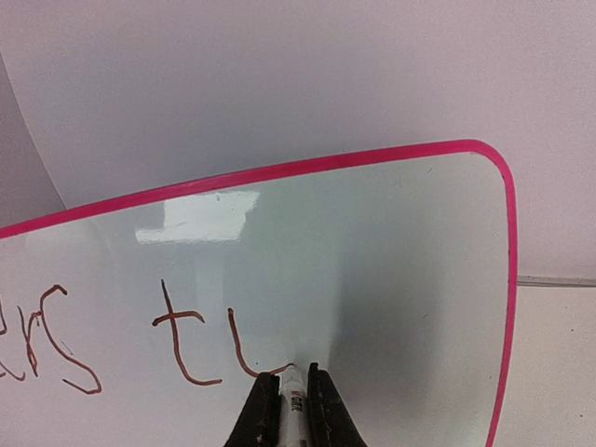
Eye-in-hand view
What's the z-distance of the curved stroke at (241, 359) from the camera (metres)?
0.126 m
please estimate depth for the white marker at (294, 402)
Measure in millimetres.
77 mm
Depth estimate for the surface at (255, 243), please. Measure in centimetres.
12.2 cm
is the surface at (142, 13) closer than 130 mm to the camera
Nope
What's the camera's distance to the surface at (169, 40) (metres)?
0.340 m
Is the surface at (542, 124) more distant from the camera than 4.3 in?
Yep
